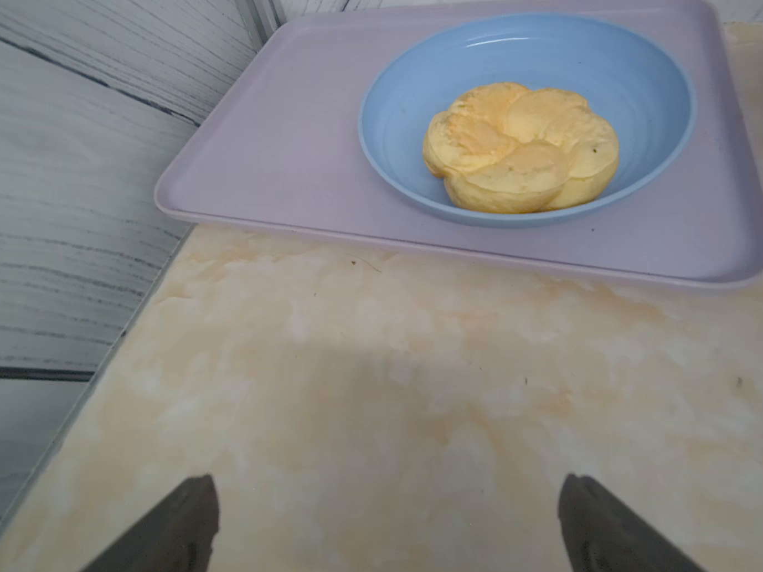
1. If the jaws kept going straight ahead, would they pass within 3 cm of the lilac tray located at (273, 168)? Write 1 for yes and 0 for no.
0
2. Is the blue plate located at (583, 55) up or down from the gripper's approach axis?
up
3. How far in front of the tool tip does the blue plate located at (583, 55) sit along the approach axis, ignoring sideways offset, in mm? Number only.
234
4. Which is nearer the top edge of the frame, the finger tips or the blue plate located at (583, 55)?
the blue plate located at (583, 55)
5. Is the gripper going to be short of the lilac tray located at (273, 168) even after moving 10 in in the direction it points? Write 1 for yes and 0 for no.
0
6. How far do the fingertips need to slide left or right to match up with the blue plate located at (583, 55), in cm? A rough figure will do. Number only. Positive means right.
15
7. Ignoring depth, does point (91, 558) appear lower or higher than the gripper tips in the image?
lower
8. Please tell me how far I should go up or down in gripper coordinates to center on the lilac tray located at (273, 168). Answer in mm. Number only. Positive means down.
-31
